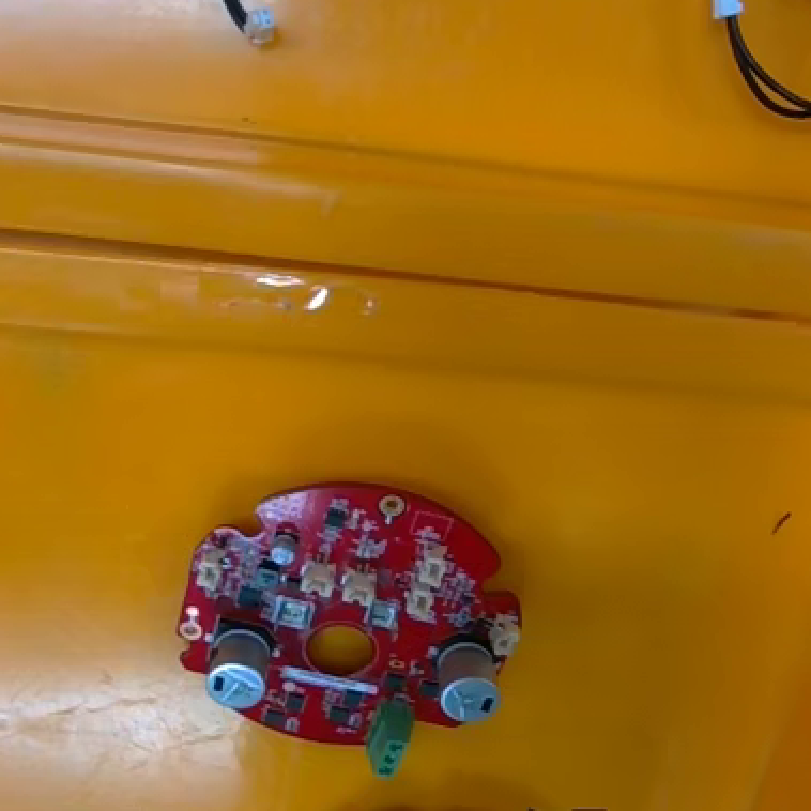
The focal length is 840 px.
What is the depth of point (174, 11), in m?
0.191
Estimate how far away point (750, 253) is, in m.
0.148
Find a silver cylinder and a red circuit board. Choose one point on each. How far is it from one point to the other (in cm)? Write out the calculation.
Silver cylinder: pixel (467, 681), depth ~ 22.1 cm
Red circuit board: pixel (375, 561), depth ~ 22.3 cm
Difference in the image plane ~ 4.0 cm
Depth difference = 22.3 - 22.1 = 0.2 cm
Straight-line distance = sqrt(difference in the image plane**2 + depth difference**2) = sqrt(4.0**2 + 0.2**2) = 4.0 cm
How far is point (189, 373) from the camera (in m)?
0.218
